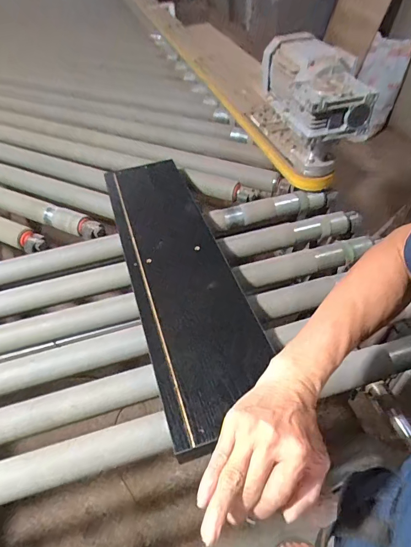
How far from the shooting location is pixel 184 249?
70.0 centimetres

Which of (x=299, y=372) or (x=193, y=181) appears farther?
(x=193, y=181)

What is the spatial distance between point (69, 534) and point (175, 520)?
13.70 inches

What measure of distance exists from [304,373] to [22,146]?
3.636 ft

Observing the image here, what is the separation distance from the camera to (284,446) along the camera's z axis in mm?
318

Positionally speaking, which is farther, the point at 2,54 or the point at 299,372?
the point at 2,54

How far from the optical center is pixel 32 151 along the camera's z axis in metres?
1.110

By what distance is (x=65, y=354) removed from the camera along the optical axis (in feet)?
2.023

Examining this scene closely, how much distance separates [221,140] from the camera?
3.473ft

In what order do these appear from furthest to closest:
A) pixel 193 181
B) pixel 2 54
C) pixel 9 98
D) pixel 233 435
1. pixel 2 54
2. pixel 9 98
3. pixel 193 181
4. pixel 233 435

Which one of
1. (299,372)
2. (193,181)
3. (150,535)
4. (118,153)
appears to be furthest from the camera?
(150,535)

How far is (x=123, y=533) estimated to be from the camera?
119.5cm

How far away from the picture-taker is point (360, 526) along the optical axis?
1.389ft

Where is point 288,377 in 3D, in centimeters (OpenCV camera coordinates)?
(8.5, 10.6, 38.2)

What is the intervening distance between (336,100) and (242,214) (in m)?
0.298

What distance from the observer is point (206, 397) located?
502 mm

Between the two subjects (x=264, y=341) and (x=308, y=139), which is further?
(x=308, y=139)

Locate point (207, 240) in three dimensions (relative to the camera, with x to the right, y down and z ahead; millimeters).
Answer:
(5, -63, 714)

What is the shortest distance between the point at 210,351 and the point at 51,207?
583mm

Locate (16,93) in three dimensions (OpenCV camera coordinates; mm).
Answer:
(-665, -634, 1316)

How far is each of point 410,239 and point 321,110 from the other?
0.439 meters

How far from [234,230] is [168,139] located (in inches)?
16.91

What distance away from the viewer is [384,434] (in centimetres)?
87.0
